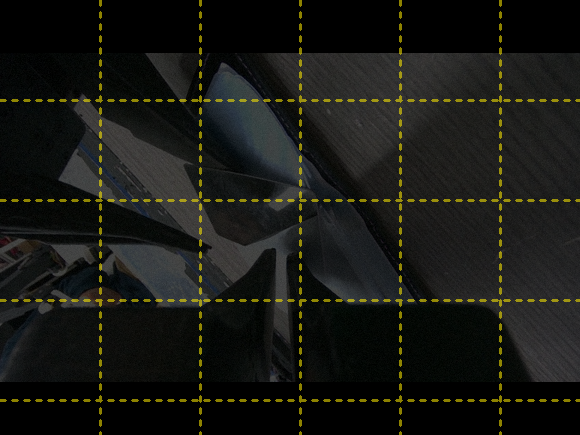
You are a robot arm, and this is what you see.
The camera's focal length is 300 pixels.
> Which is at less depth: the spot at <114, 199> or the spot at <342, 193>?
spot at <342, 193>
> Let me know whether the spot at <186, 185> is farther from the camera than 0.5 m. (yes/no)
No
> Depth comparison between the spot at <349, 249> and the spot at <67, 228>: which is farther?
spot at <349, 249>
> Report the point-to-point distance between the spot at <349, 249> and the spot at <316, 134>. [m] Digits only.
0.049
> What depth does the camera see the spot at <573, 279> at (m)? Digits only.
0.088
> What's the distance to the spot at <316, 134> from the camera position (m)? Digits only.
0.118
